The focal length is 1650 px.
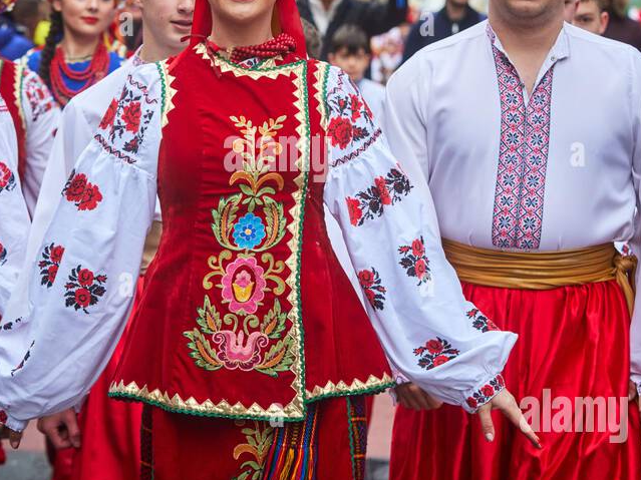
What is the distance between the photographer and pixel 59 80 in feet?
23.6

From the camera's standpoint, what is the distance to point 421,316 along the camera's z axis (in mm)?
3995

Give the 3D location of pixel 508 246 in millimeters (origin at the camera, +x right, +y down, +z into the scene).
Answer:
(524, 17, 4634)

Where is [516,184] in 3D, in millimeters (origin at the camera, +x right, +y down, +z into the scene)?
(546, -154, 4623)

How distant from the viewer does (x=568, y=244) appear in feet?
15.2

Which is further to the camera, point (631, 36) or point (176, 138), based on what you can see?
point (631, 36)

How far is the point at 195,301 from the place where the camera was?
386 cm

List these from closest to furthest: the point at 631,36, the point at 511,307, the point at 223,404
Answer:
1. the point at 223,404
2. the point at 511,307
3. the point at 631,36

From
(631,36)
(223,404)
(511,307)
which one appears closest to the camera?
(223,404)

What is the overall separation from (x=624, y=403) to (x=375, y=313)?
3.12ft

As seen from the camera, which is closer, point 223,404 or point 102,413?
point 223,404

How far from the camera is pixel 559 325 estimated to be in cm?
457

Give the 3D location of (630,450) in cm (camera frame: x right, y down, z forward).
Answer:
(85, 58, 459)

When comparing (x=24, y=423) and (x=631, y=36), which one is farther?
(x=631, y=36)

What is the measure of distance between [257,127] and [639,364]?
1.41m

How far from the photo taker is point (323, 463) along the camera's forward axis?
3.95m

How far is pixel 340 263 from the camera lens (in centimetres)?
412

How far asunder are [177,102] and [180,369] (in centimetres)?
64

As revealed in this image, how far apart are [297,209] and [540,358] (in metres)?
0.99

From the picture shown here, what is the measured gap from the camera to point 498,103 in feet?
15.4

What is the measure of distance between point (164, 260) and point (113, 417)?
1.17 m

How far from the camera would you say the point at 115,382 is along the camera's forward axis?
3968 mm

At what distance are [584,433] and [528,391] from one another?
19 centimetres
